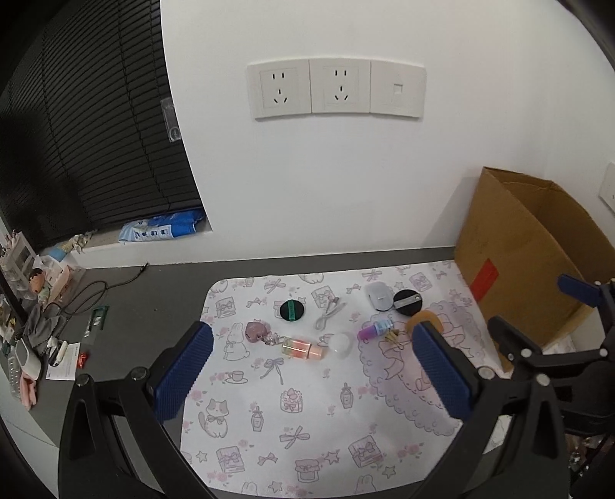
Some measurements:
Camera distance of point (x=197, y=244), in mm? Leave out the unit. 466
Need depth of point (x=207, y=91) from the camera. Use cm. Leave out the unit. 26
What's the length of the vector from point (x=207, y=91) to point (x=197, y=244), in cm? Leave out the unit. 32
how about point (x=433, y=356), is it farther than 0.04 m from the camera Yep.
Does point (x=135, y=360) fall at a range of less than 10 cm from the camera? Nope.
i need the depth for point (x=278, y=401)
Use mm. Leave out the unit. 291
